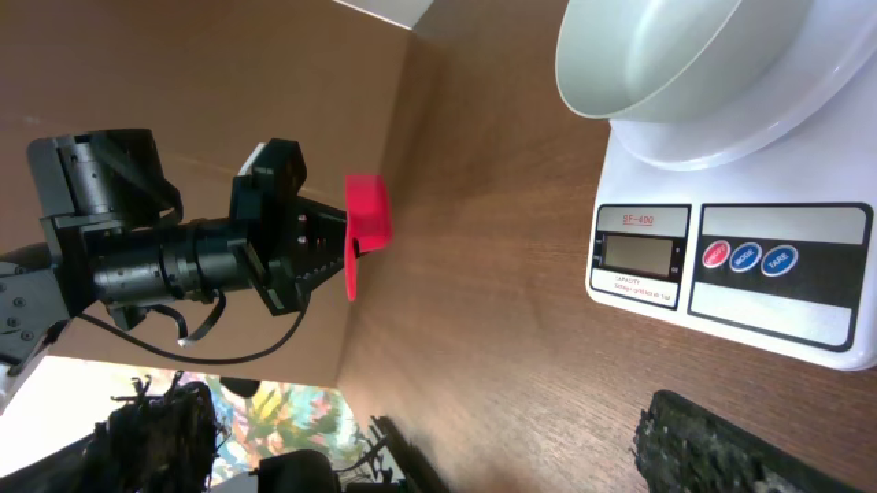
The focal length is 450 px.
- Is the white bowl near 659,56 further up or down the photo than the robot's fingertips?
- up
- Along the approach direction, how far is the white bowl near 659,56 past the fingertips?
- 19.1 centimetres
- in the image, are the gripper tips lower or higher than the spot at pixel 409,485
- higher
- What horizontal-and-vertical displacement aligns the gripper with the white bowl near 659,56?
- right 12.2 centimetres, up 6.5 centimetres
